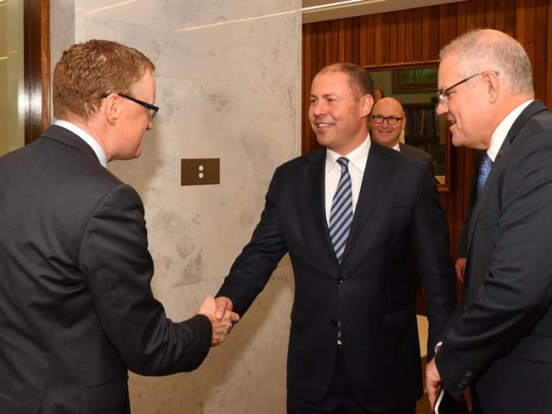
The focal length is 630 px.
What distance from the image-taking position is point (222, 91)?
138 inches

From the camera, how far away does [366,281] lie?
8.40 feet

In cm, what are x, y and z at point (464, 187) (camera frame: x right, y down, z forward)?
(207, -22, 691)

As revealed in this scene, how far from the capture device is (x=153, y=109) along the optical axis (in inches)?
80.9

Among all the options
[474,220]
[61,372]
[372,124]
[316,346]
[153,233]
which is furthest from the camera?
[372,124]

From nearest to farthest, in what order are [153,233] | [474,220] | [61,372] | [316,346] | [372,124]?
[61,372], [474,220], [316,346], [153,233], [372,124]

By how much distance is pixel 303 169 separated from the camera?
2807 millimetres

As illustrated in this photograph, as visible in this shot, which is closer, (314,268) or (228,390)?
(314,268)

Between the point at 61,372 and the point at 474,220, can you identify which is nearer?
the point at 61,372

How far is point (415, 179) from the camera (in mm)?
2646

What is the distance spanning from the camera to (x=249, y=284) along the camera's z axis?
2848 mm

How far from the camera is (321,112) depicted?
9.30ft

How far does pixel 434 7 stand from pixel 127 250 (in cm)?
621

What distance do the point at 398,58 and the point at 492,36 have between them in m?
5.37

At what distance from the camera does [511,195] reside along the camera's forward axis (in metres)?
1.90

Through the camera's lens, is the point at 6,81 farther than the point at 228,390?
No

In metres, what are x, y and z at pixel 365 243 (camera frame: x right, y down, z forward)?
(0.36, 0.15, 2.56)

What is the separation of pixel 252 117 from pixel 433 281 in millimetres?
1589

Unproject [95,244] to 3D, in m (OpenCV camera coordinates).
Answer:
(-0.48, 0.10, 1.66)

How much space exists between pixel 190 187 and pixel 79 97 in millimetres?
1530

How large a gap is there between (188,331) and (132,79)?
33.0 inches

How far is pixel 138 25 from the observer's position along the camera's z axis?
307 centimetres

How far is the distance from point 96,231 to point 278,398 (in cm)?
262
